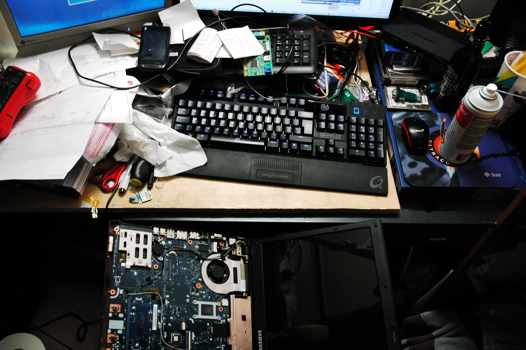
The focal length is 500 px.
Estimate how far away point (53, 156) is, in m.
0.87
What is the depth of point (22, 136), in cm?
90.3
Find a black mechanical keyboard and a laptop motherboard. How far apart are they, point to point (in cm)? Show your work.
Black mechanical keyboard: at (287, 140), depth ≈ 98.5 cm
Laptop motherboard: at (175, 290), depth ≈ 88.9 cm
Difference across the image ≈ 34.2 cm
Depth difference = 98.5 − 88.9 = 9.6 cm
Straight-line distance = √(difference across the image² + depth difference²) = √(34.2² + 9.6²) = 35.5 cm
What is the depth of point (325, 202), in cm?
94.0
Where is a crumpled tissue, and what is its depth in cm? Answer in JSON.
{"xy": [160, 146], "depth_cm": 97.2}
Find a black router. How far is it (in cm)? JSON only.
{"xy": [424, 36], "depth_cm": 105.2}
